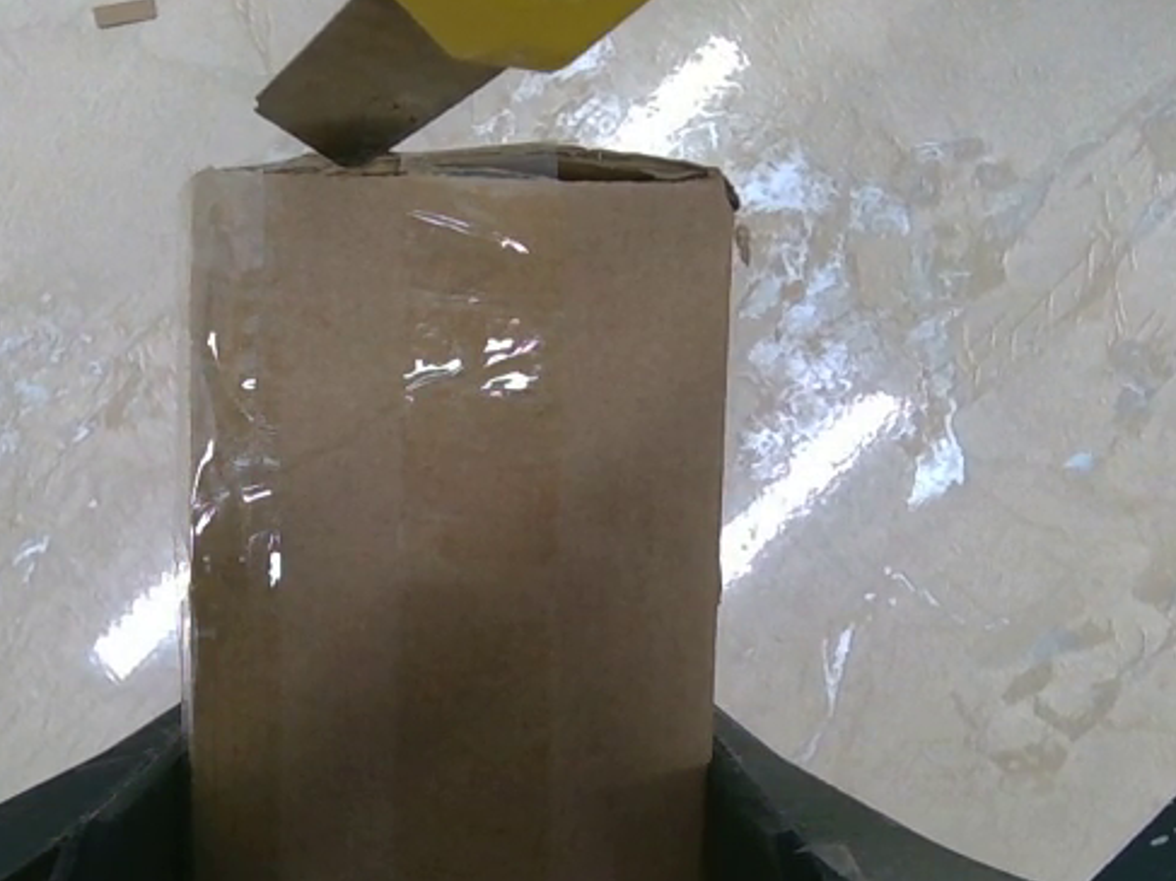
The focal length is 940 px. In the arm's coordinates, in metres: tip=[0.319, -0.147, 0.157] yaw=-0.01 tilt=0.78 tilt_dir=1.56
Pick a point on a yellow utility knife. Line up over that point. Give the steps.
Yellow utility knife: pixel (438, 25)
Going straight down, the gripper lands at: (453, 696)
Error right in the image ~ 0.000 m
Error up in the image ~ 0.071 m
Image right, in the arm's axes = (cos(yaw), sin(yaw)) = (cos(-0.01), sin(-0.01)) = (1.000, -0.010)
Image up, in the arm's axes = (-sin(yaw), cos(yaw)) = (0.010, 1.000)
Move = error right * image right + error up * image up = 0.000 * (1.000, -0.010) + 0.071 * (0.010, 1.000) = (0.001, 0.071) m
Goal = tip + move = (0.319, -0.147) + (0.001, 0.071) = (0.320, -0.076) m
Length of the move = sqrt(0.001**2 + 0.071**2) = 0.071 m
Already lined up (within 0.02 m)? 0.071 >= 0.02, so no
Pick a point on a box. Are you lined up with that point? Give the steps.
Box: pixel (460, 377)
Going straight down, the gripper lands at: (453, 696)
Error right in the image ~ 0.002 m
Error up in the image ~ 0.045 m
Image right, in the arm's axes = (cos(yaw), sin(yaw)) = (cos(-0.01), sin(-0.01)) = (1.000, -0.010)
Image up, in the arm's axes = (-sin(yaw), cos(yaw)) = (0.010, 1.000)
Move = error right * image right + error up * image up = 0.002 * (1.000, -0.010) + 0.045 * (0.010, 1.000) = (0.002, 0.045) m
Goal = tip + move = (0.319, -0.147) + (0.002, 0.045) = (0.321, -0.102) m
Length of the move = sqrt(0.002**2 + 0.045**2) = 0.045 m
Lined up (within 0.02 m)? 0.045 >= 0.02, so no
